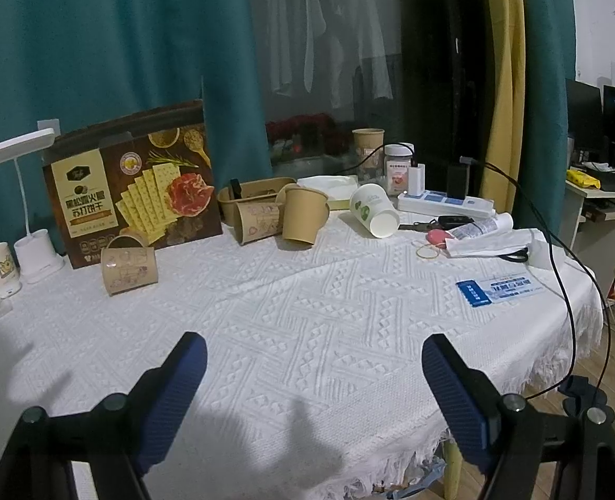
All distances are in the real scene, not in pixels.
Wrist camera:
(1) need distance pixel (399,442) to pixel (312,118)
Solution: 103.7 centimeters.
(2) need distance pixel (143,123) to pixel (120,140)
Solution: 5.0 centimeters.
(3) need distance pixel (365,197) to pixel (112,116)
Solution: 54.3 centimeters.
(4) camera to pixel (365,197) distance pls
Solution: 53.6 centimeters.
